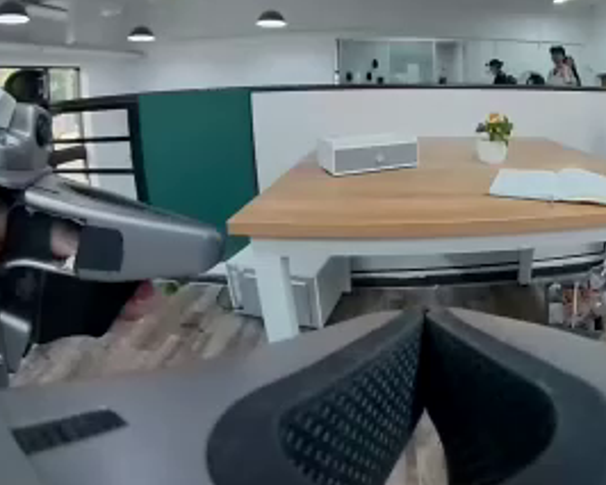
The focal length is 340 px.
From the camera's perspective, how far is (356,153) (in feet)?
2.770

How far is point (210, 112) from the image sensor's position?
1.622m

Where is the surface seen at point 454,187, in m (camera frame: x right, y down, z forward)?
(0.326, -0.110, 0.698)

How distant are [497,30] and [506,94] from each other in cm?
463.9

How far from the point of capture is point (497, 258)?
1638 mm

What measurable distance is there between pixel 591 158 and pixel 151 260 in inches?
47.73

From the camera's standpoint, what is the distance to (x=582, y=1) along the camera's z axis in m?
3.529

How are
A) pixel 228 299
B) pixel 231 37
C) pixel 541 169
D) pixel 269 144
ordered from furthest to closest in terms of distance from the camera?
pixel 231 37
pixel 228 299
pixel 269 144
pixel 541 169

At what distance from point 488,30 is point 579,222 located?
566.8cm

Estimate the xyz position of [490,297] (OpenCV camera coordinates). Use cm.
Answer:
(88.7, 31.2, 155.6)

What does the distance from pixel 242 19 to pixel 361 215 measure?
6.135 m

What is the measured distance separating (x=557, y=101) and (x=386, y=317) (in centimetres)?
167.5

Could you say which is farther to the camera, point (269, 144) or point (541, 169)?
point (269, 144)

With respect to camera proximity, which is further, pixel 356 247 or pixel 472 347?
pixel 356 247

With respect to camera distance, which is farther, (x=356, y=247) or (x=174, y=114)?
(x=174, y=114)

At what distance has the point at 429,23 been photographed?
454.5 cm

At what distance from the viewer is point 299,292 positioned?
148.0 cm

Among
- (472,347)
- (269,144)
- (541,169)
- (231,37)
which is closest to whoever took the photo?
(472,347)

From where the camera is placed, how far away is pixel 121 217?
160 millimetres

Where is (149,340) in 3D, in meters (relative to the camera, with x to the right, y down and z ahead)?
(-0.724, 0.470, 1.710)

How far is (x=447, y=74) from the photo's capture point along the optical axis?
4.787 m

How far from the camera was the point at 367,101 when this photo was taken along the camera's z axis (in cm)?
141.7

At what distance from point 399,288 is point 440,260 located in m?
0.255
